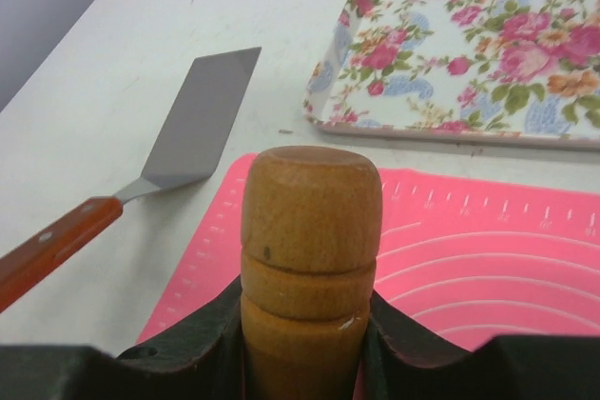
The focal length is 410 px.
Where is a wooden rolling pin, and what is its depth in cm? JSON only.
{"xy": [310, 229], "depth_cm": 7.2}
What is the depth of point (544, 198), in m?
0.203
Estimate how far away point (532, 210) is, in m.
0.202
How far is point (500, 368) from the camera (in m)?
0.037
